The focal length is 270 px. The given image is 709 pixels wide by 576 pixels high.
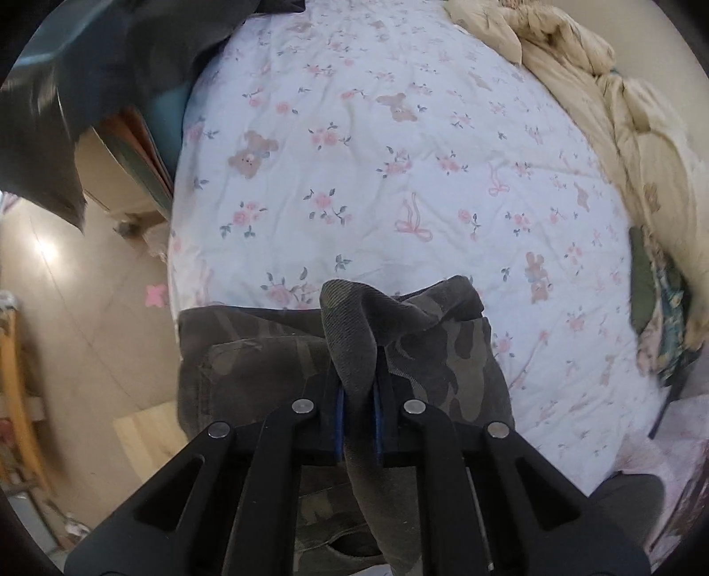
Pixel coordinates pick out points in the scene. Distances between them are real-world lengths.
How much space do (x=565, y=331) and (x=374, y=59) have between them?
56.3cm

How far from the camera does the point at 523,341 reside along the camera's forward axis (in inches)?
11.81

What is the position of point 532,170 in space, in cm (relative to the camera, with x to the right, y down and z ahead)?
(30.9, -19.8, 37.3)

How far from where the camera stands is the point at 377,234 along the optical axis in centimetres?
29.4

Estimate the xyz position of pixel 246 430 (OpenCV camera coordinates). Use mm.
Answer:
(-32, 43, 68)

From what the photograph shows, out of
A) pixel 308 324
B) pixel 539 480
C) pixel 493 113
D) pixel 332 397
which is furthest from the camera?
pixel 493 113

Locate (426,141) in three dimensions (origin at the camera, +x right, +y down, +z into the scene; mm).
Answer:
(100, -201, 339)

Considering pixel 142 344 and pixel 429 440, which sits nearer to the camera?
pixel 429 440

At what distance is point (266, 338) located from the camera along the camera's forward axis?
19.9 cm

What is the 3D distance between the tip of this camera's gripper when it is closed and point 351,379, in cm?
3.6

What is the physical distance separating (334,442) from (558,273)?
0.419m

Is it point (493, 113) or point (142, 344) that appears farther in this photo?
point (142, 344)

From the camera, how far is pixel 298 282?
26.3cm

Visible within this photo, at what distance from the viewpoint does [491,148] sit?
1.191 ft

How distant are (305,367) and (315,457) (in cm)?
13.0

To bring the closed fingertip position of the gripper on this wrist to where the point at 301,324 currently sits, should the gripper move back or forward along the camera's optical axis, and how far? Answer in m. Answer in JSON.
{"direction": "forward", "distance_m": 0.101}

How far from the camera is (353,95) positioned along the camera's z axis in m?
0.336

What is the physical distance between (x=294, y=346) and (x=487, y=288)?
9.41 inches

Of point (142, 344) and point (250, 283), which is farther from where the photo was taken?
point (142, 344)

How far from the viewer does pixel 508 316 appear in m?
0.305

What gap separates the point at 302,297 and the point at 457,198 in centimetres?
23.1

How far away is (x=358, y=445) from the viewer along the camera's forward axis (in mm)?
91

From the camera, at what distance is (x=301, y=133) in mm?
302

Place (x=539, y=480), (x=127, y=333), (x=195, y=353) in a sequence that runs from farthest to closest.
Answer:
(x=127, y=333) > (x=195, y=353) > (x=539, y=480)

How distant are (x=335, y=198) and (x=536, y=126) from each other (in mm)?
484

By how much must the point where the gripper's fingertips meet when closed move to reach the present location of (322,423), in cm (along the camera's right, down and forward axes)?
(-1.0, 0.7, -5.6)

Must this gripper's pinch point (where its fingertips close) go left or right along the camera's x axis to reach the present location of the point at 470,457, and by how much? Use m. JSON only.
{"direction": "right", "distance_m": 0.032}
